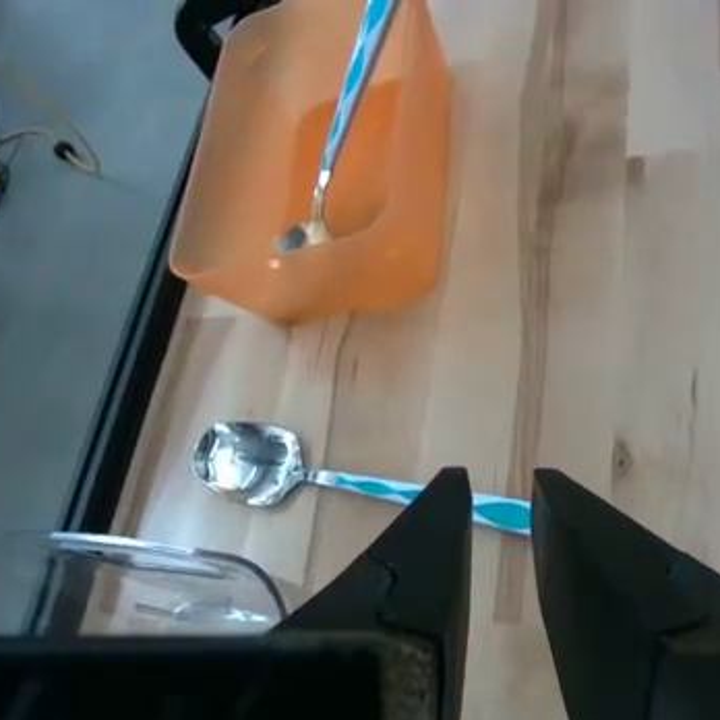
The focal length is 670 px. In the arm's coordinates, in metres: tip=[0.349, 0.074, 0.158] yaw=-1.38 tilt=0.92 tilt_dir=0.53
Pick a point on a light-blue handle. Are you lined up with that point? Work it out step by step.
Light-blue handle: at (501, 514)
Going straight down, the gripper lands at: (652, 630)
Gap right in the image ~ -0.051 m
Gap up in the image ~ 0.047 m
Image right, in the arm's axes = (cos(yaw), sin(yaw)) = (cos(-1.38), sin(-1.38)) = (0.190, -0.982)
Image up, in the arm's axes = (-sin(yaw), cos(yaw)) = (0.982, 0.190)
Move = gap right * image right + gap up * image up = -0.051 * (0.190, -0.982) + 0.047 * (0.982, 0.190) = (0.036, 0.059) m
New position = tip + move = (0.349, 0.074) + (0.036, 0.059) = (0.385, 0.133) m
Distance to move = sqrt(0.036**2 + 0.059**2) = 0.069 m
Lined up (within 0.02 m)? 0.069 >= 0.02, so no
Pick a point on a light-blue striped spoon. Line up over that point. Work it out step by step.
Light-blue striped spoon: at (358, 75)
Going straight down, the gripper lands at: (652, 630)
Gap right in the image ~ -0.100 m
Gap up in the image ~ 0.276 m
Image right, in the arm's axes = (cos(yaw), sin(yaw)) = (cos(-1.38), sin(-1.38)) = (0.190, -0.982)
Image up, in the arm's axes = (-sin(yaw), cos(yaw)) = (0.982, 0.190)
Move = gap right * image right + gap up * image up = -0.100 * (0.190, -0.982) + 0.276 * (0.982, 0.190) = (0.252, 0.151) m
New position = tip + move = (0.349, 0.074) + (0.252, 0.151) = (0.601, 0.225) m
Distance to move = sqrt(0.252**2 + 0.151**2) = 0.294 m
Lined up already (within 0.02 m)? 0.294 >= 0.02, so no
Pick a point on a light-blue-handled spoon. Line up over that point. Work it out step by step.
Light-blue-handled spoon: at (249, 462)
Going straight down, the gripper lands at: (652, 630)
Gap right in the image ~ -0.173 m
Gap up in the image ~ 0.084 m
Image right, in the arm's axes = (cos(yaw), sin(yaw)) = (cos(-1.38), sin(-1.38)) = (0.190, -0.982)
Image up, in the arm's axes = (-sin(yaw), cos(yaw)) = (0.982, 0.190)
Move = gap right * image right + gap up * image up = -0.173 * (0.190, -0.982) + 0.084 * (0.982, 0.190) = (0.050, 0.186) m
New position = tip + move = (0.349, 0.074) + (0.050, 0.186) = (0.399, 0.260) m
Distance to move = sqrt(0.050**2 + 0.186**2) = 0.193 m
Lined up already (within 0.02 m)? 0.193 >= 0.02, so no
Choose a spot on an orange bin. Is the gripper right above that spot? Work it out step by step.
Orange bin: at (363, 272)
Going straight down, the gripper lands at: (652, 630)
Gap right in the image ~ -0.102 m
Gap up in the image ~ 0.160 m
Image right, in the arm's axes = (cos(yaw), sin(yaw)) = (cos(-1.38), sin(-1.38)) = (0.190, -0.982)
Image up, in the arm's axes = (-sin(yaw), cos(yaw)) = (0.982, 0.190)
Move = gap right * image right + gap up * image up = -0.102 * (0.190, -0.982) + 0.160 * (0.982, 0.190) = (0.138, 0.131) m
New position = tip + move = (0.349, 0.074) + (0.138, 0.131) = (0.487, 0.205) m
Distance to move = sqrt(0.138**2 + 0.131**2) = 0.190 m
Lined up (within 0.02 m)? 0.190 >= 0.02, so no
